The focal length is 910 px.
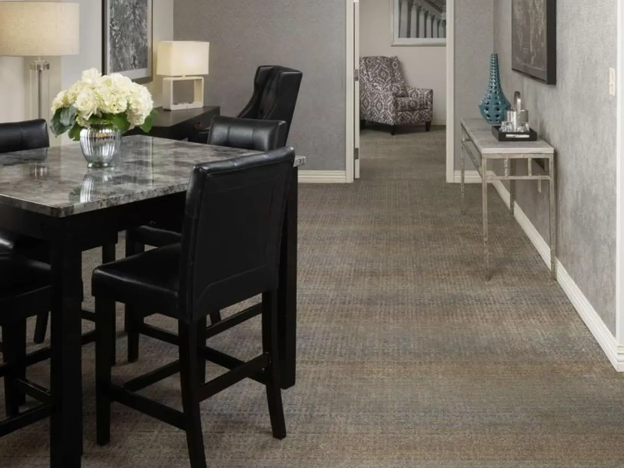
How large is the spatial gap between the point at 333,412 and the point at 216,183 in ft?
3.52

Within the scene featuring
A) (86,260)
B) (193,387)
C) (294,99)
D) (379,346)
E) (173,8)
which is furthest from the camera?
(173,8)

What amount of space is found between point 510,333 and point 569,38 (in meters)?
1.60

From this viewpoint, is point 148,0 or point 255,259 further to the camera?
point 148,0

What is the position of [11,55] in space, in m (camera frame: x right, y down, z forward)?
(-1.61, -0.96, 4.87)

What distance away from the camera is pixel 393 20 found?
12633 mm

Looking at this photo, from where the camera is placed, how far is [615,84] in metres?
3.56

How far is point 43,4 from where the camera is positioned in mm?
4741

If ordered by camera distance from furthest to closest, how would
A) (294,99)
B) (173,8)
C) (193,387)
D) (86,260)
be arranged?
(173,8), (294,99), (86,260), (193,387)

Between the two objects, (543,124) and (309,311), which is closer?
(309,311)

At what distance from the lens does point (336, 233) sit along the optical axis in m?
6.17

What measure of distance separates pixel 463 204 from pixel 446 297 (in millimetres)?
2598

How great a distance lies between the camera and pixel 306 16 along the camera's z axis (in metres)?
8.05

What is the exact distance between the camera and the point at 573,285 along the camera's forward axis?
453 cm

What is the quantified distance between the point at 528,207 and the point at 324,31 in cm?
292

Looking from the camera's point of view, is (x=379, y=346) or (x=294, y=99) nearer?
(x=379, y=346)

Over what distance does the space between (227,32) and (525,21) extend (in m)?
3.09

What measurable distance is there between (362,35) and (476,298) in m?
8.66

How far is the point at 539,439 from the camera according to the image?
2946 mm

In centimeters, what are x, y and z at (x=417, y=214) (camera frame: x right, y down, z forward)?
(79, -15, 682)

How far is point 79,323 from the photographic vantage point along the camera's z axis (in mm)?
2553

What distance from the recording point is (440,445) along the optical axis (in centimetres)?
292

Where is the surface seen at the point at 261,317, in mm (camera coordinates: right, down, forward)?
(-237, 387, 4265)
